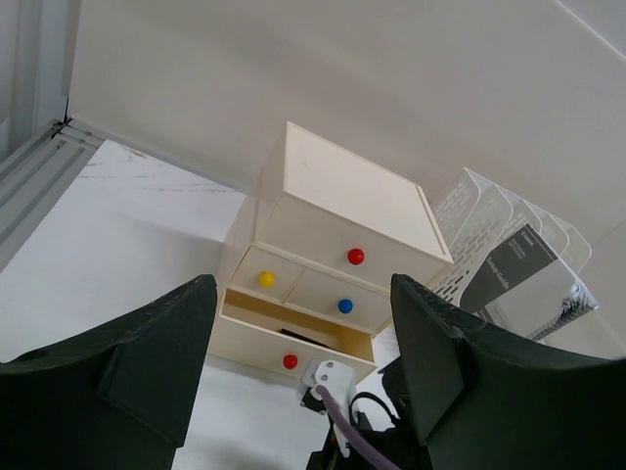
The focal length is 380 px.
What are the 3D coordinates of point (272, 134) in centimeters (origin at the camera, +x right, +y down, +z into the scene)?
(-8.1, -19.9, 71.9)

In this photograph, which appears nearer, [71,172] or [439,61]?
[71,172]

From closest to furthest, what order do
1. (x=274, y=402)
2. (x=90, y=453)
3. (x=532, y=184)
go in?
1. (x=90, y=453)
2. (x=274, y=402)
3. (x=532, y=184)

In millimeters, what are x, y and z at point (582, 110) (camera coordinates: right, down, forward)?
(501, -245, 711)

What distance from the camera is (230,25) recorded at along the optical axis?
1.969ft

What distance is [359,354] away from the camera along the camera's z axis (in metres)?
0.551

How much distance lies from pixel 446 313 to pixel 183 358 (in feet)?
0.253

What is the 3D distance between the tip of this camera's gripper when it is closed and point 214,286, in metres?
0.034

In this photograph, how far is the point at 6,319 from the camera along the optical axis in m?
0.396

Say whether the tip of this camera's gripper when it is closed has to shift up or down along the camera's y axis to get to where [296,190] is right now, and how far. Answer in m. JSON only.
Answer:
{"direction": "up", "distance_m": 0.068}

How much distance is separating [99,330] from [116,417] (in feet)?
0.077

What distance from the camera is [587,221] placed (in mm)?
886

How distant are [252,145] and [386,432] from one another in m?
0.557

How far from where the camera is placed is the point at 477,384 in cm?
6.9

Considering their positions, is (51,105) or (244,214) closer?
(244,214)

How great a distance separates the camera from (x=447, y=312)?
3.93 inches

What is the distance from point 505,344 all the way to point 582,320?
104.8 centimetres

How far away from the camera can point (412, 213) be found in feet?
1.638

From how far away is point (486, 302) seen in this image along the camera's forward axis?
2.310 ft

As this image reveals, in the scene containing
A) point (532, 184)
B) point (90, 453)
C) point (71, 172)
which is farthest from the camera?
point (532, 184)

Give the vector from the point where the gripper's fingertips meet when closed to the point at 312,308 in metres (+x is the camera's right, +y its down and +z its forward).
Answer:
(0.002, 0.073, 0.353)

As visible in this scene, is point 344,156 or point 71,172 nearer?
point 344,156

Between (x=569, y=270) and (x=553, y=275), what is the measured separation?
0.025 m

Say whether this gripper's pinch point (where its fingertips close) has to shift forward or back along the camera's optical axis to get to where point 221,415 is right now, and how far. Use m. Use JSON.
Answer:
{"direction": "forward", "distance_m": 0.289}

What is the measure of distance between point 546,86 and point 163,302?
2.584ft

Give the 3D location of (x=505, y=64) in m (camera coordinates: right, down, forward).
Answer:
(0.326, -0.303, 0.652)

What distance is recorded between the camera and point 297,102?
68.1 centimetres
